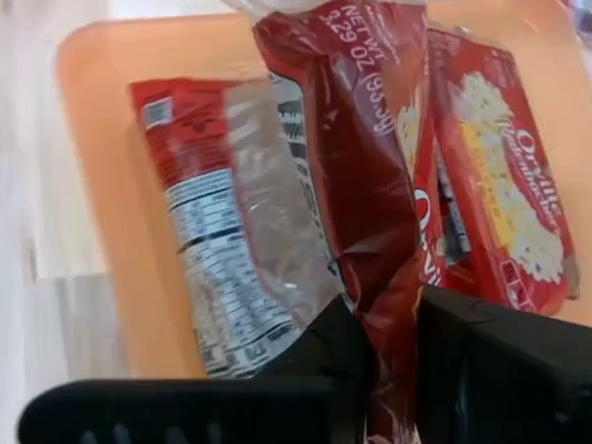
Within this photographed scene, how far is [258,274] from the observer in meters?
0.19

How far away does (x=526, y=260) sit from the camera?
19.4cm

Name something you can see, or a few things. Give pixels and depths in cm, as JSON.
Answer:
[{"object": "basket", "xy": [99, 147], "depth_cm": 22.8}]

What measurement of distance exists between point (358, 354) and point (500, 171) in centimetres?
17.8

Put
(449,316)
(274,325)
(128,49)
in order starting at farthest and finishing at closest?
(128,49)
(274,325)
(449,316)

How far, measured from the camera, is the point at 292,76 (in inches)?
2.90

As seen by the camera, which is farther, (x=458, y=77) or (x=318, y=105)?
(x=458, y=77)

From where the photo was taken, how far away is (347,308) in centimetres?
8.1

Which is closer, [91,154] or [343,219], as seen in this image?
[343,219]

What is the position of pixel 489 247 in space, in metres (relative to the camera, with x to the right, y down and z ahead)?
(0.093, 0.012, 0.186)

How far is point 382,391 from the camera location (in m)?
0.07

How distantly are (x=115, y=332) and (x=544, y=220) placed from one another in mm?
235

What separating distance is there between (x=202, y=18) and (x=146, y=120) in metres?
0.09

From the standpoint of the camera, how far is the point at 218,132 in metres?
0.20

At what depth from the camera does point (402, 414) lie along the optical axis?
0.242 ft

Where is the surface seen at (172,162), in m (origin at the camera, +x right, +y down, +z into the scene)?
(-0.057, -0.028, 0.197)

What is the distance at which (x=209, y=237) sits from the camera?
0.19 m

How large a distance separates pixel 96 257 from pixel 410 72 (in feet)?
0.64
